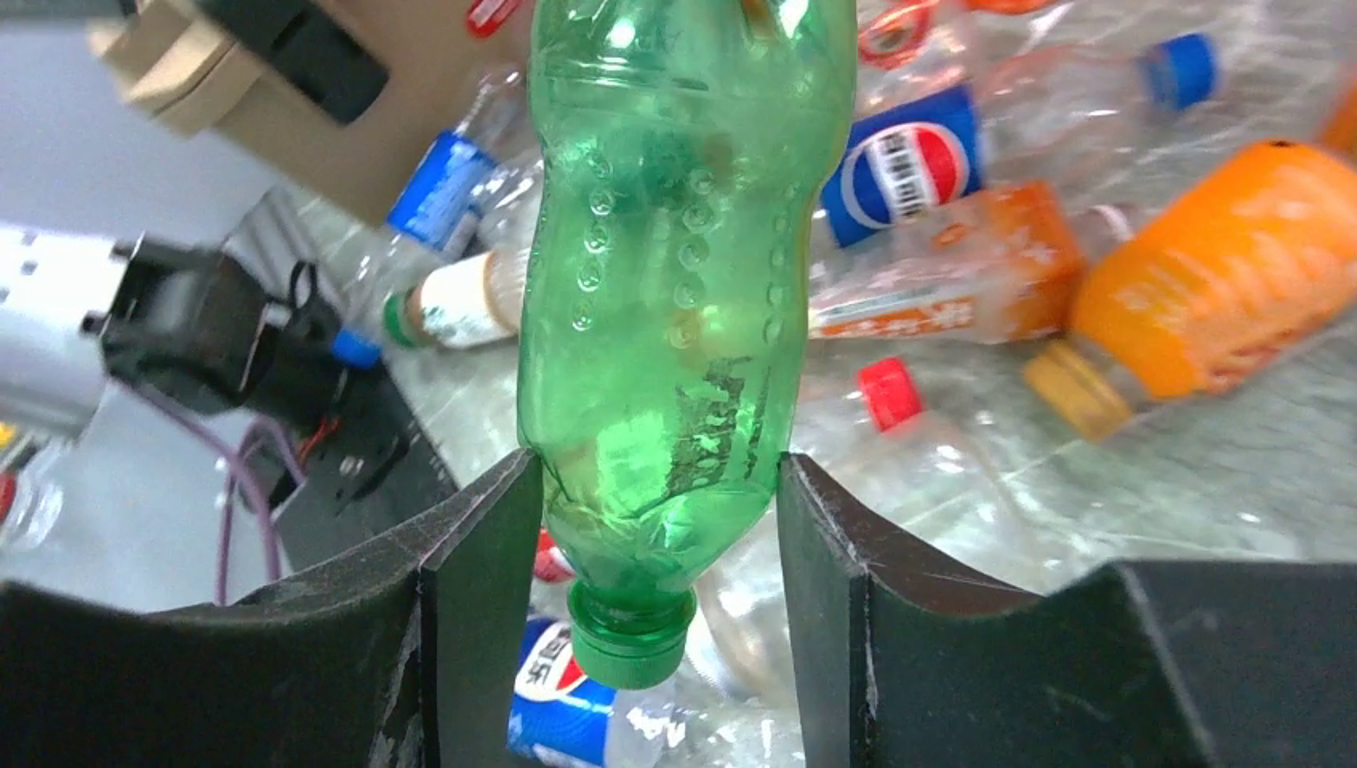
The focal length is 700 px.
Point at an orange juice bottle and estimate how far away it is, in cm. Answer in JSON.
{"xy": [1231, 276], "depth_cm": 22.8}
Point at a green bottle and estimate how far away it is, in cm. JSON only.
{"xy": [690, 92], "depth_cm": 11.3}
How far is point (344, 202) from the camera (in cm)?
50.4
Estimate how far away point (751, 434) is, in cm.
13.3
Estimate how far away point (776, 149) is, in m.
0.12
